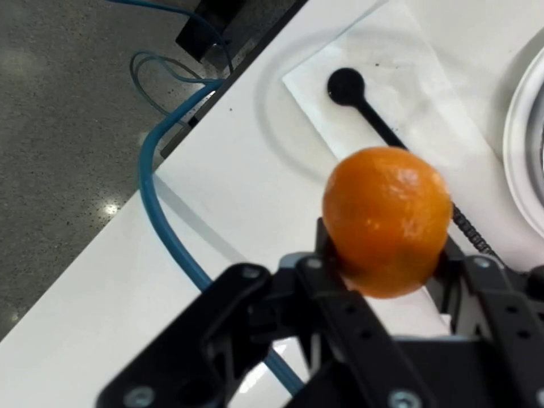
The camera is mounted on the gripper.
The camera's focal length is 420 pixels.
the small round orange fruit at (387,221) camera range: 0.134m
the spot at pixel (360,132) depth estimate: 0.246m
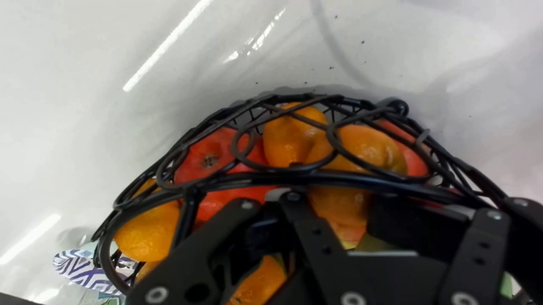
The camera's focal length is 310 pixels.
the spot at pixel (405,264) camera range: 0.092m
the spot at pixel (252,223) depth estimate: 0.113m
